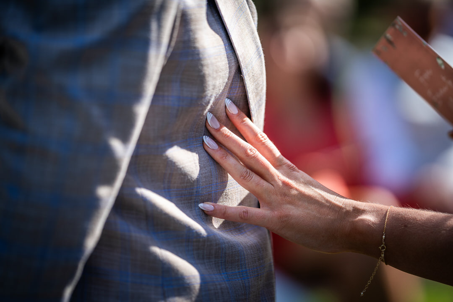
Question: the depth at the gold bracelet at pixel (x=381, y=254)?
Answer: The depth is 52.8 cm.

